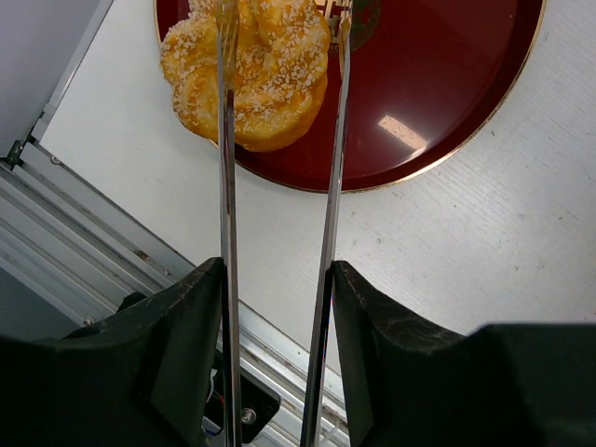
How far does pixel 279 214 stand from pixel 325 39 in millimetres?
159

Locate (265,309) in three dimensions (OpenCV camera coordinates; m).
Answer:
(-0.025, 0.082, 0.366)

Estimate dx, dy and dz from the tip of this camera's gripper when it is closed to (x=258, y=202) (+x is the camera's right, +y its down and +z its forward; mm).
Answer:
(-25, -40, 196)

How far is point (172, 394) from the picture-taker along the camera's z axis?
8.7cm

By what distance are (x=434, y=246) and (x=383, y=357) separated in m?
0.290

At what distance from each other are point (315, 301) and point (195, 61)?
23.2 centimetres

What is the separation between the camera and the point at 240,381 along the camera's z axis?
38.1 centimetres

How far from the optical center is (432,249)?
0.332 metres

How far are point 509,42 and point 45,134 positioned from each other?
16.77 inches

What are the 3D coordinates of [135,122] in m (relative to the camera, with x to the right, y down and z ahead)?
(-0.148, -0.099, 0.345)

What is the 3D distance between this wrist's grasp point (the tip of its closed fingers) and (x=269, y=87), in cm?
14.2

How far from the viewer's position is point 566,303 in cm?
32.4

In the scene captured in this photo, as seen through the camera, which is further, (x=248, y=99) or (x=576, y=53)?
(x=576, y=53)

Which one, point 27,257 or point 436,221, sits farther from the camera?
point 27,257

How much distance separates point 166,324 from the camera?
0.084m

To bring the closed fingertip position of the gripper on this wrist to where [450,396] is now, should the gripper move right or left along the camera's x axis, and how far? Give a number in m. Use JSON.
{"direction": "right", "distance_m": 0.025}

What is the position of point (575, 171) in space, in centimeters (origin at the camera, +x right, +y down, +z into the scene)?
(23.7, -4.6, 30.2)

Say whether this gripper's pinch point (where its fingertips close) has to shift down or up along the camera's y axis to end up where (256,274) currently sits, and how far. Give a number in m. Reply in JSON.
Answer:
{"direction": "down", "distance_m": 0.030}

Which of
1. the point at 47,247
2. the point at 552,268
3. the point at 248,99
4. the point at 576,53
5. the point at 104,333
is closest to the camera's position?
the point at 104,333

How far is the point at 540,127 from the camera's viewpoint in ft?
0.979

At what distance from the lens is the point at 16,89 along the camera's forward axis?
35.3 centimetres

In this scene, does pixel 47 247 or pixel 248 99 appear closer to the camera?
pixel 248 99

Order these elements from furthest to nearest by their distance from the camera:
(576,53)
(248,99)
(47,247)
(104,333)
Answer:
(47,247) → (576,53) → (248,99) → (104,333)

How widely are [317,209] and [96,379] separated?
293 millimetres

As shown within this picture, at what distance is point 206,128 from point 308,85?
0.076 meters

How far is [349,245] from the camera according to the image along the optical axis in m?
0.341

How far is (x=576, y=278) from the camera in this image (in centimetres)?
31.9
